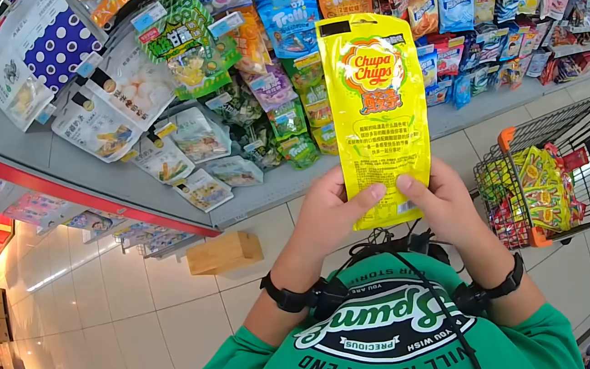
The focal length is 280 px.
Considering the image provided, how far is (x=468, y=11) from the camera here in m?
0.731

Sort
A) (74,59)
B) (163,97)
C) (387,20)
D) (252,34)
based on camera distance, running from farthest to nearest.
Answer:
(163,97) > (252,34) > (74,59) > (387,20)

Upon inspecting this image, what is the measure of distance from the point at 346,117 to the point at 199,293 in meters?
1.691

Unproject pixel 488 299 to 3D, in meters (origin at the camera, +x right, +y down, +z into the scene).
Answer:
(0.253, 0.146, 0.278)

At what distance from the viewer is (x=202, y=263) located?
1372 mm

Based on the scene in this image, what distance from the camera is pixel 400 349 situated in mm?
235

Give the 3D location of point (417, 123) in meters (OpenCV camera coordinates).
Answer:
(0.125, -0.064, 0.264)

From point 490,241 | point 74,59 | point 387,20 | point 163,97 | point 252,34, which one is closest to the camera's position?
point 387,20

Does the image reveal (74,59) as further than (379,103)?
Yes

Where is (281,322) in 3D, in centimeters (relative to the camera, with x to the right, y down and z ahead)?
(-2.0, 19.2, 35.9)

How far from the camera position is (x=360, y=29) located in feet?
0.814

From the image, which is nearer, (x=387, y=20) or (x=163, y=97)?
(x=387, y=20)

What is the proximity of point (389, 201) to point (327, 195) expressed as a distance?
0.070 metres

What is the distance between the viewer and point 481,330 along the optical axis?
22.0cm

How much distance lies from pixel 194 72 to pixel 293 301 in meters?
0.612

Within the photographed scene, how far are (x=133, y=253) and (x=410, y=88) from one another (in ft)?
6.964

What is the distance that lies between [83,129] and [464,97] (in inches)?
65.80

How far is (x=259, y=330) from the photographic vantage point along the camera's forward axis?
0.362m

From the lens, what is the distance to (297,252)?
321 mm

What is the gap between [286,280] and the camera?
338mm

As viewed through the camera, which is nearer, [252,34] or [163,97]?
[252,34]

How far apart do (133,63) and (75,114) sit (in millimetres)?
254

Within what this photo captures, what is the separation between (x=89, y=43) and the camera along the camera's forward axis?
1.485ft
